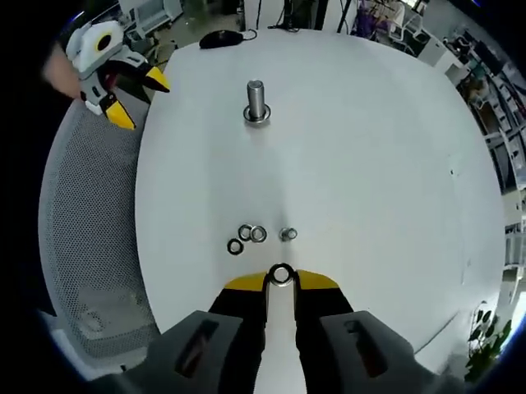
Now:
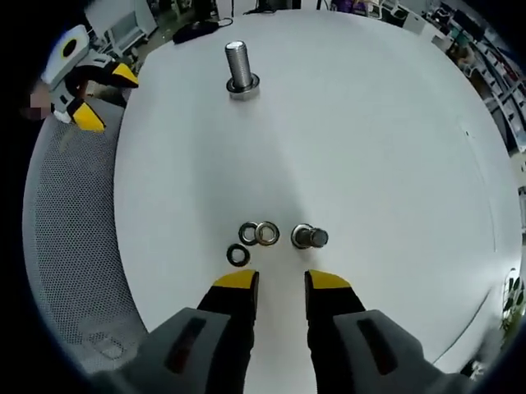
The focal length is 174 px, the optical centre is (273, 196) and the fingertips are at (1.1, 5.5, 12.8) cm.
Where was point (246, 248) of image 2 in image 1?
[242, 242]
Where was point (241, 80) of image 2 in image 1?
[255, 112]
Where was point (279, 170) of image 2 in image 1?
[274, 189]
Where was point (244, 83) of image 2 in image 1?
[258, 114]
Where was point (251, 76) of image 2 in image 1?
[265, 108]
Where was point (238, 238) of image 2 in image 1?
[237, 234]
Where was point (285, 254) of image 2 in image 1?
[270, 249]
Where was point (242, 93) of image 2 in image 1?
[255, 122]
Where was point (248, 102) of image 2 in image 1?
[259, 130]
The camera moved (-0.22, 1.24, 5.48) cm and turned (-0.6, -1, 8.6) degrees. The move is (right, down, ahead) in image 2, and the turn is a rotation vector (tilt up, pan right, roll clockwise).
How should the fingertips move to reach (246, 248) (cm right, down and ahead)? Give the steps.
In image 1: (242, 242)
Lens distortion: small
Corrected for the turn = (242, 242) rotated by (0.6, 1, -8.6) degrees = (252, 244)
Disparity in x = 252 − 246 = 6 px, too small to triangulate
Estimated depth ≈ 13.6 cm
Right of the camera ≈ -2.2 cm
Down from the camera ≈ 4.2 cm
From the fingertips = (right, down, depth) − fingertips = (-2.2, 4.2, 13.6) − (1.1, 5.5, 12.8) = (-3.3, -1.3, 0.8) cm
Between the fingers? maybe
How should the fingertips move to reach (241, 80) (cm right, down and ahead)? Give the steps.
In image 1: (255, 112)
Lens distortion: too large to triangulate
Estimated depth ≈ 14.3 cm
Right of the camera ≈ -3.3 cm
Down from the camera ≈ -11.5 cm
From the fingertips = (right, down, depth) − fingertips = (-3.3, -11.5, 14.3) − (1.1, 5.5, 12.8) = (-4.4, -17.0, 1.5) cm
Between the fingers? no
